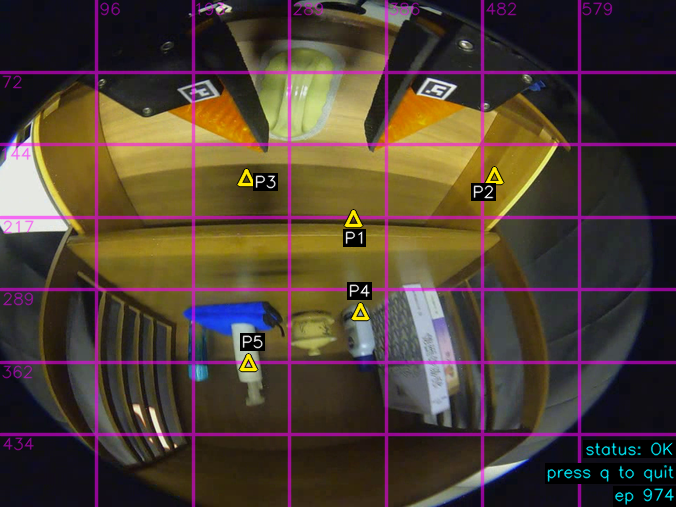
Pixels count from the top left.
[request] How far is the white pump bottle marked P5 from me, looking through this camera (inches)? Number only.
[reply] 13.1
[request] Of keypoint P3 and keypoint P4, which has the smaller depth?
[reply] keypoint P3
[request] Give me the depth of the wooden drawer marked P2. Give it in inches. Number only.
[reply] 9.2
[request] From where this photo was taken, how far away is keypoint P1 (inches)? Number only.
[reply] 13.8
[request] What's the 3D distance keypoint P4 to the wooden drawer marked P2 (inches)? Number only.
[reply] 12.5
